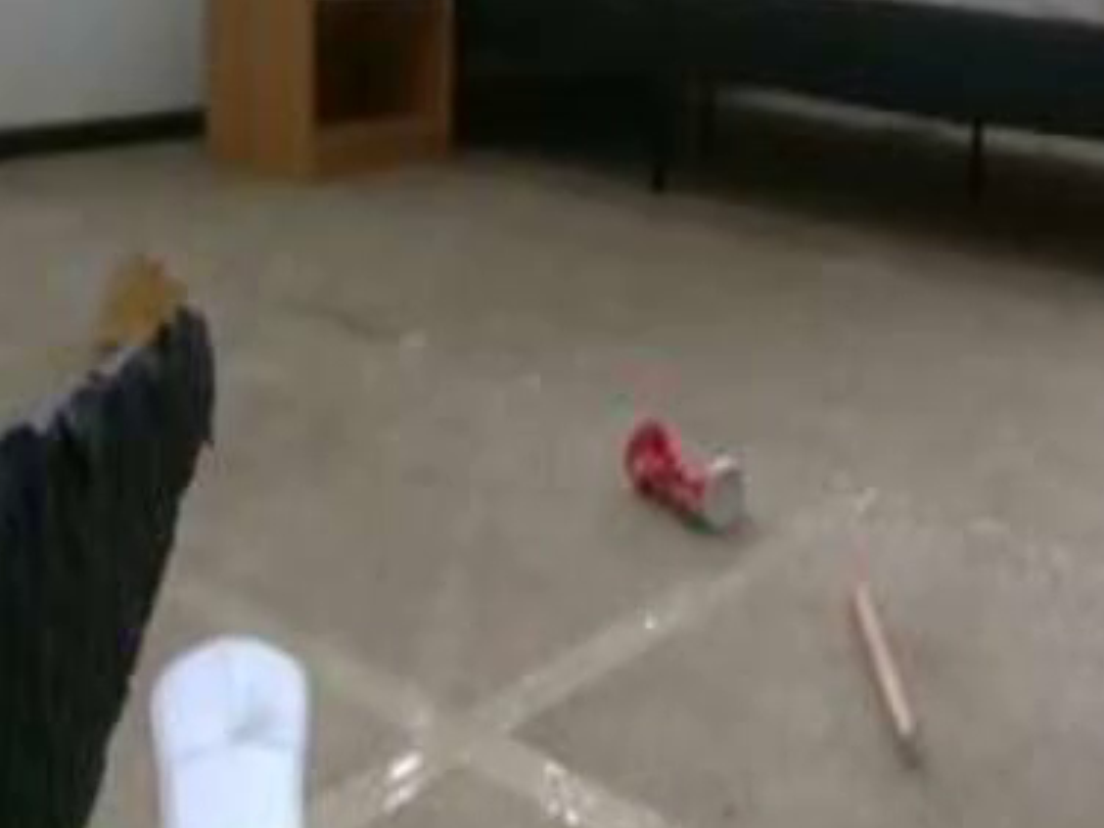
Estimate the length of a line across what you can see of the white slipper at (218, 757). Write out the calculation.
True size ≈ 9.9 cm
Edges: (157, 757), (303, 757)
Size in the image = 303 − 157 = 146 px
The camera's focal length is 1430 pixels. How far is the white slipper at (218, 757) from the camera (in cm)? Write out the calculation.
Distance = focal length × true size / size in the image = 1430 × 9.9 / 146 = 97.0 cm
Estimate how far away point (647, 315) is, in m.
2.06
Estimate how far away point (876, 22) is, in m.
2.56
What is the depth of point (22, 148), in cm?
279.9
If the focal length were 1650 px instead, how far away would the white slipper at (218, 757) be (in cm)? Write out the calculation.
Distance = focal length × true size / size in the image = 1650 × 9.9 / 146 = 111.9 cm
